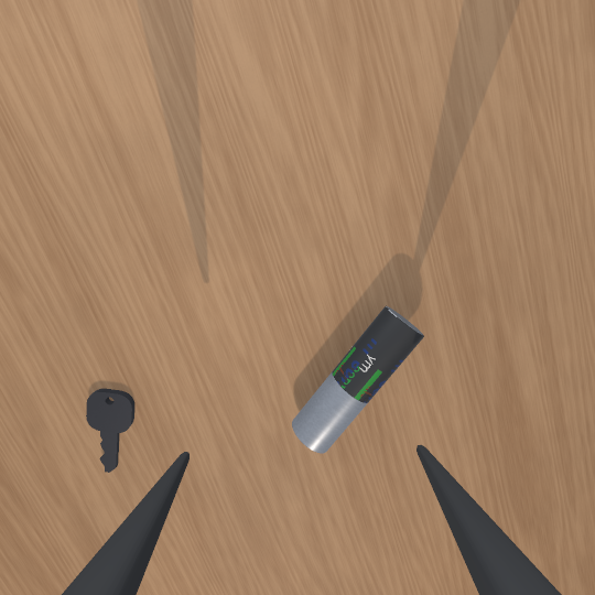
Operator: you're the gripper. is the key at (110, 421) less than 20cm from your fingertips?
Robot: yep
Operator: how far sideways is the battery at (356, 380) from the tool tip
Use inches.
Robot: Around 0.9in to the right.
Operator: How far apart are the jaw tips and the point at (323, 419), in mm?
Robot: 26mm away.
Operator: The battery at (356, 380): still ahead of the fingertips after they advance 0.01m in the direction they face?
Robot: yep
